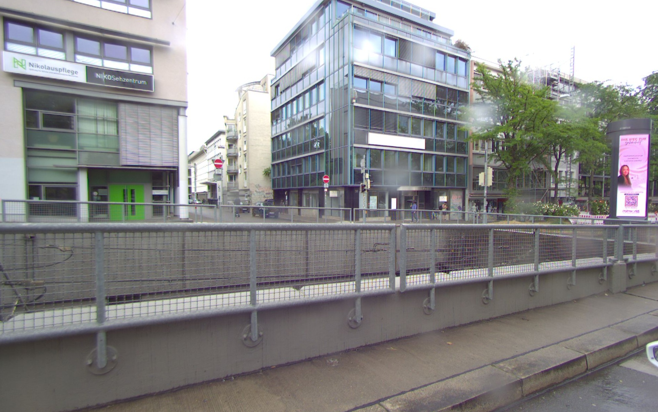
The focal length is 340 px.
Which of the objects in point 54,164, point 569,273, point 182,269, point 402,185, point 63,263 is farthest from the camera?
point 402,185

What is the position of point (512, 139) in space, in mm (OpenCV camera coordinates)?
(15011, -5238, 28025)

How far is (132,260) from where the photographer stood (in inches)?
364

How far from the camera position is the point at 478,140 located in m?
36.1

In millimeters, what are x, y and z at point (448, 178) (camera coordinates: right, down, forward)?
(11777, -2580, 33754)

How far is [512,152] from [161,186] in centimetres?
2853

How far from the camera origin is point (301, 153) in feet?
112

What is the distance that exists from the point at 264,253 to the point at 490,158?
3341 cm

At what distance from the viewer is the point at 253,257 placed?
428 inches

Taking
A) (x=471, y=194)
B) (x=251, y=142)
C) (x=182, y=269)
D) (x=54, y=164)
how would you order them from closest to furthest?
(x=182, y=269) < (x=54, y=164) < (x=471, y=194) < (x=251, y=142)

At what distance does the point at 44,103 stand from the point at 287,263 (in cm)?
1620

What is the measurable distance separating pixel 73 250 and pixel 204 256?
3149 mm

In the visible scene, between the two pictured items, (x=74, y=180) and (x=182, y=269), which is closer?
(x=182, y=269)

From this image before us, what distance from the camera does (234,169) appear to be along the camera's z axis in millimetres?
58360

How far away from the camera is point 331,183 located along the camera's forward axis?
29312 millimetres

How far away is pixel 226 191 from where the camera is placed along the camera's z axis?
66.7m

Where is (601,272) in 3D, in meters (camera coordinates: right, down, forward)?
(4.55, 1.07, 5.69)

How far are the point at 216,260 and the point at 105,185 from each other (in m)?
14.2

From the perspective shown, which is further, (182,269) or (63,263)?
(182,269)

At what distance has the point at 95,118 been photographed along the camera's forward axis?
1905 centimetres

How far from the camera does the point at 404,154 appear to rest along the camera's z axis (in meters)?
35.7

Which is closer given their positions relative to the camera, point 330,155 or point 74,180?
point 74,180

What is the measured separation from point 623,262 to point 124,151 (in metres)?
22.0
